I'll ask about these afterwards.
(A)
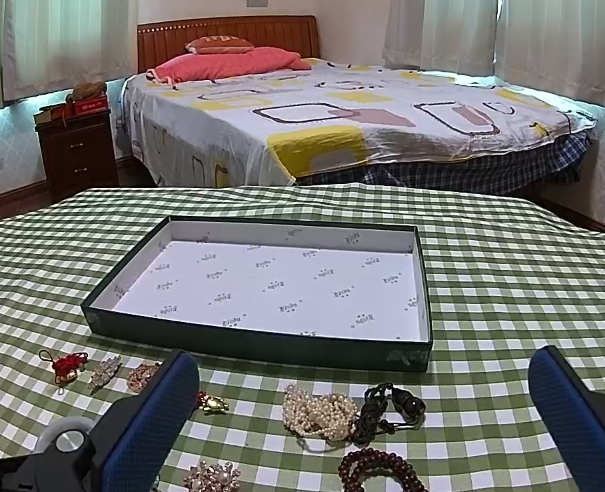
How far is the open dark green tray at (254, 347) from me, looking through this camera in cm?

From the viewpoint of this photo, the open dark green tray at (254, 347) is 33.8cm away.

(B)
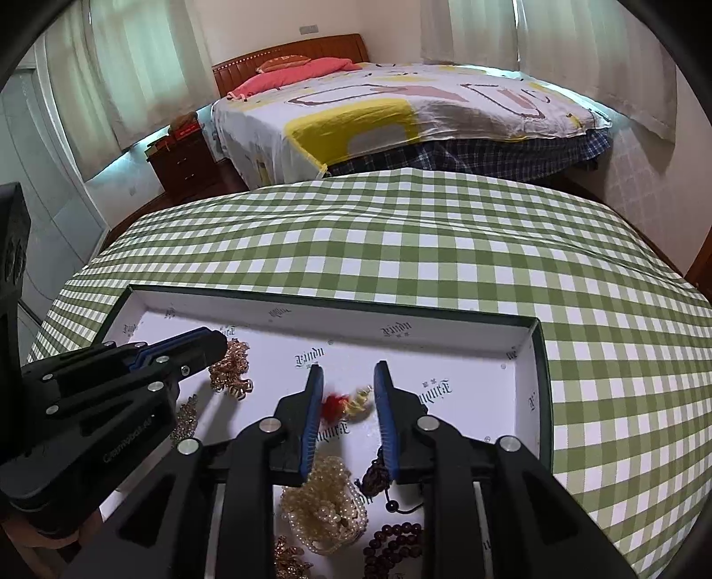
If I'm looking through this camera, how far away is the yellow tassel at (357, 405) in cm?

The depth of the yellow tassel at (357, 405) is 13.8cm.

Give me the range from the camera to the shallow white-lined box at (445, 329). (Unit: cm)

The shallow white-lined box at (445, 329) sits 14.0cm from the camera.

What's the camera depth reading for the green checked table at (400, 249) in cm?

The depth of the green checked table at (400, 249) is 20.5cm.

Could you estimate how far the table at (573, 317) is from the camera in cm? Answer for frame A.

The table at (573, 317) has a depth from the camera of 36.1cm.

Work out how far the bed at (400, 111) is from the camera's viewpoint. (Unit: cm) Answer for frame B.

The bed at (400, 111) has a depth from the camera of 35.5cm.

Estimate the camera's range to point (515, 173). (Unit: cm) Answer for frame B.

Looking through the camera, point (515, 173) is about 56.6cm away.

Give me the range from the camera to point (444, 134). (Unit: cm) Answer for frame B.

Point (444, 134) lies at roughly 40.6cm from the camera.

